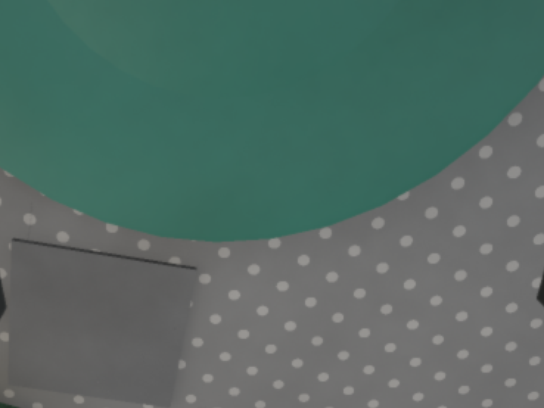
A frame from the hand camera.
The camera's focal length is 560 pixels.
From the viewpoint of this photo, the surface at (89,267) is 9.4 inches away.
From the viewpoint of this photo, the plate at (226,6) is 8.0 inches away.
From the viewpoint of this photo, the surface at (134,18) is 7.9 inches away.
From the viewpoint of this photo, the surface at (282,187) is 8.7 inches away.
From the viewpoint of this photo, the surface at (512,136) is 9.3 inches away.
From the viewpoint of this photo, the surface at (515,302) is 10.5 inches away.
